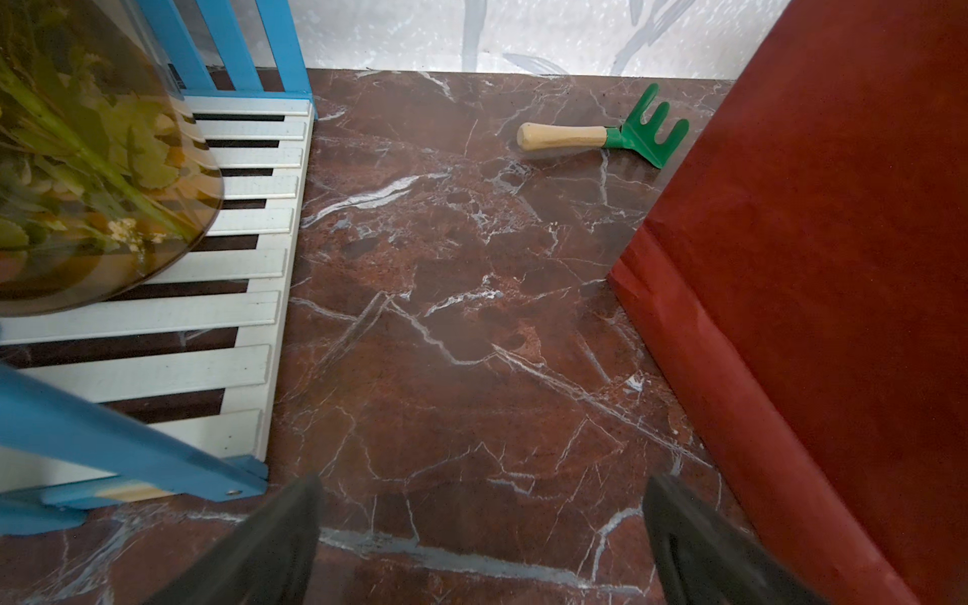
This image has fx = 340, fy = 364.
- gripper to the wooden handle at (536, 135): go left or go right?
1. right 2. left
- 1
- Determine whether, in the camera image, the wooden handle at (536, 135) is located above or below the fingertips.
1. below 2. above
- 2
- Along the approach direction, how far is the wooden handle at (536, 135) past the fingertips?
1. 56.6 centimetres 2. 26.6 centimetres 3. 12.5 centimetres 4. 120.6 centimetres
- 2
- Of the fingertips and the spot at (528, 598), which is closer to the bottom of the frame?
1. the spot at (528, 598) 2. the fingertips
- 1
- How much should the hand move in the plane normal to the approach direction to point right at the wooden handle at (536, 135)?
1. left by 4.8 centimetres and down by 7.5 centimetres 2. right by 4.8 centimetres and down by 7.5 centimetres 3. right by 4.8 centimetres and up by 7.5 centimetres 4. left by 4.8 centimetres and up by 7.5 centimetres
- 3
